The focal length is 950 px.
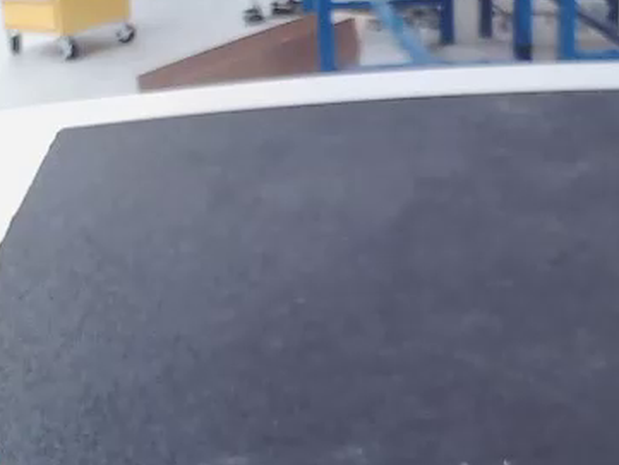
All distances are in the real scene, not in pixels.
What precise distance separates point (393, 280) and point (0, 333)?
10.00 inches

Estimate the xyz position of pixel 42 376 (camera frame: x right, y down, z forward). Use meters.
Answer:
(-0.154, 0.080, 0.518)

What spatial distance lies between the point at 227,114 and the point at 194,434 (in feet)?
1.79

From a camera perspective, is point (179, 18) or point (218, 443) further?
point (179, 18)

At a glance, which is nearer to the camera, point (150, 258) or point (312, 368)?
point (312, 368)

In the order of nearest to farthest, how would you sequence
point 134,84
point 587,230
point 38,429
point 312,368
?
1. point 38,429
2. point 312,368
3. point 587,230
4. point 134,84

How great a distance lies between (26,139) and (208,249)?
1.246ft

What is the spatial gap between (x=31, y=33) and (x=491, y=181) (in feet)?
16.97

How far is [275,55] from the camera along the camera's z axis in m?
3.36

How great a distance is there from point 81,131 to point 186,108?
0.385 feet

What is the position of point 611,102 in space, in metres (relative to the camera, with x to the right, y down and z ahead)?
(0.314, -0.140, 0.945)

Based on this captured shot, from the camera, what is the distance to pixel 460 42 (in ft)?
14.66

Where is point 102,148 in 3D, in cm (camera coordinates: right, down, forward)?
(-20.1, -8.3, 89.1)

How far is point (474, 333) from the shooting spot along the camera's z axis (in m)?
0.53

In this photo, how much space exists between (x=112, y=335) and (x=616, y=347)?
0.970 feet

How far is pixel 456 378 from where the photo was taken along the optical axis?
1.618 ft

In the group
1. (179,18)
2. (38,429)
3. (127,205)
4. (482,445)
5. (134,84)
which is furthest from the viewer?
(179,18)

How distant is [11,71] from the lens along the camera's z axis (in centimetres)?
471.0

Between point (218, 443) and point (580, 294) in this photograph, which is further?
point (580, 294)

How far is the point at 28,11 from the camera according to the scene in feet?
15.98

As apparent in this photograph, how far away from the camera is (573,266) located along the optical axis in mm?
604

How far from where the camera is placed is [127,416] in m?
0.48

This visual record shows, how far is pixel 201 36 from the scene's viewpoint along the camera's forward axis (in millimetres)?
5055
